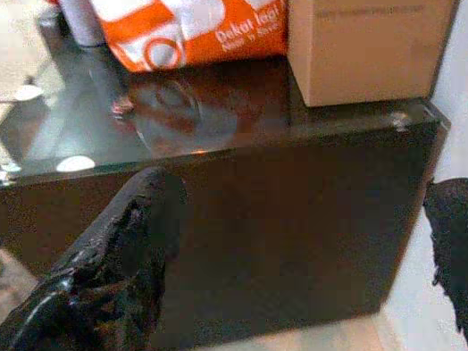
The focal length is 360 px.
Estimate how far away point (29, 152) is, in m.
0.44
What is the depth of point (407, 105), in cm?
47.4
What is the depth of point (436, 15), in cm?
41.0
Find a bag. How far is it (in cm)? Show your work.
Pixel: (175, 7)
Opposite edges: (95, 9), (286, 9)
Size in the image = 286 − 95 = 191 px
Real size ≈ 26.9 cm
Distance = focal length × real size ÷ size in the image = 360 × 26.9 ÷ 191 = 50.7 cm
